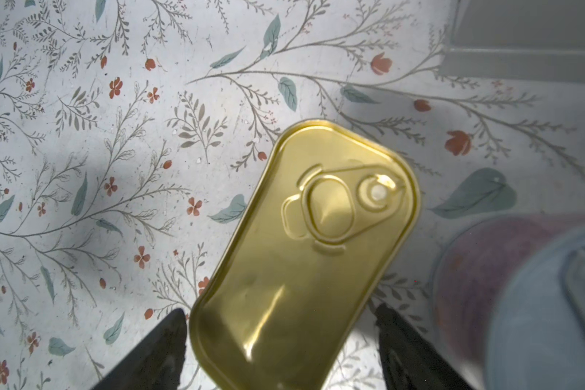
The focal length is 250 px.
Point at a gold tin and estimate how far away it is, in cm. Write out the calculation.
Position in the image: (332, 213)
Edge pixels: (232, 236), (365, 303)
Span in pixels = sqrt((365 - 232)**2 + (303 - 236)**2) = 149 px
Actual span ~ 5.3 cm
Depth = focal length * actual span / span in pixels = 250 * 5.3 / 149 = 8.9 cm
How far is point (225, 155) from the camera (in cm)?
16.3
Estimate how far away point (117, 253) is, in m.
0.184
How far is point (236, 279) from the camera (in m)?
0.097
